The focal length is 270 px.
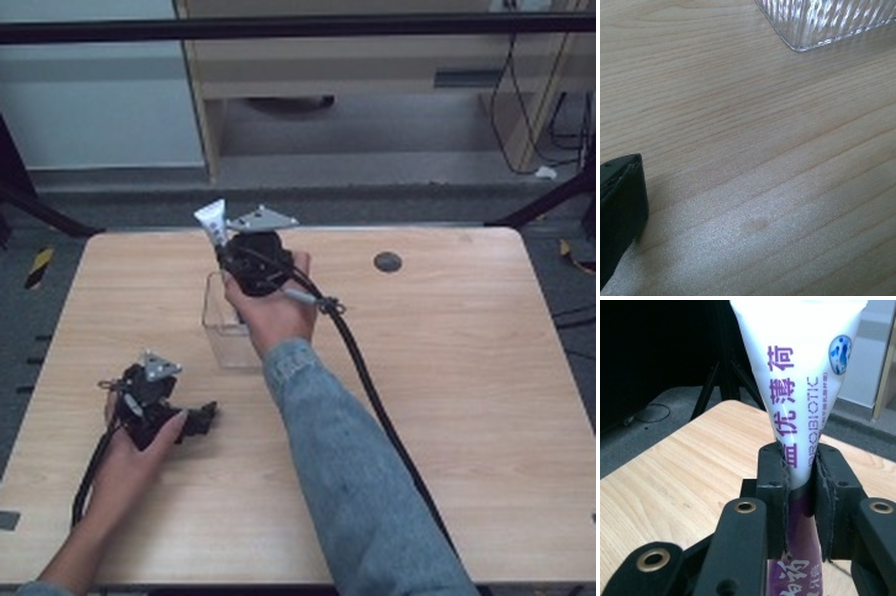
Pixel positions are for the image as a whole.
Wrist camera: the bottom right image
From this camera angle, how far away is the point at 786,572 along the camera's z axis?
0.104m

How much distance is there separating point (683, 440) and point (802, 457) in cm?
35.8

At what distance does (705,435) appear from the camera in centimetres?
42.9

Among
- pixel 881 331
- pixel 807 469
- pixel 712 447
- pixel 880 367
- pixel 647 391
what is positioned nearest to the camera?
pixel 807 469

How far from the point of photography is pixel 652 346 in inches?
56.64

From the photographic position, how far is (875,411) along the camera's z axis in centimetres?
131.8

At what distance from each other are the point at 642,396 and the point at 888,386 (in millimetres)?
1301

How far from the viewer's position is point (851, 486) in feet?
0.242

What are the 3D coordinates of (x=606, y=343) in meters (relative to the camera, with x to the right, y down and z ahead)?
(-0.636, -0.473, 1.272)

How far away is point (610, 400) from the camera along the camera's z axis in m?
1.410

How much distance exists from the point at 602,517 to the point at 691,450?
141 millimetres

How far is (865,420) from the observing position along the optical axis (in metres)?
1.356

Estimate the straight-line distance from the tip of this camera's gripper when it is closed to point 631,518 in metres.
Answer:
0.272

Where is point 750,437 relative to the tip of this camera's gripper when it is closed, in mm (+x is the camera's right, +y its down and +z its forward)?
(-14, -24, 301)

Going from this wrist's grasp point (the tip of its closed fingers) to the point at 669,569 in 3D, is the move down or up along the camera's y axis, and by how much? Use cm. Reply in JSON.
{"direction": "down", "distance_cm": 1.7}

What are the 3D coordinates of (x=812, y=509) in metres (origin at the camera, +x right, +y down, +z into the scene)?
(0.024, 0.022, 0.096)

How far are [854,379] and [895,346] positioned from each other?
24.5 centimetres

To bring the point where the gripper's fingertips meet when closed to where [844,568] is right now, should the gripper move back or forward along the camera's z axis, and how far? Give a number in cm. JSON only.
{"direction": "forward", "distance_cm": 13.5}

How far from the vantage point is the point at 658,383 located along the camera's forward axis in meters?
1.568

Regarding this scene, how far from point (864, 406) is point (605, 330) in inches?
50.18

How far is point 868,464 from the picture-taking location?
34.3cm

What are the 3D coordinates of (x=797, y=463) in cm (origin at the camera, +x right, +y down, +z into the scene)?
(1.7, 0.5, 9.0)

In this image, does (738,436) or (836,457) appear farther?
(738,436)

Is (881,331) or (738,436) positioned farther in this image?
(881,331)

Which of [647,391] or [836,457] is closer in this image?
[836,457]

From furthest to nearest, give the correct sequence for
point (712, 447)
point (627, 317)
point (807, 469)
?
point (627, 317)
point (712, 447)
point (807, 469)

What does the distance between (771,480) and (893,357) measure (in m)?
1.301
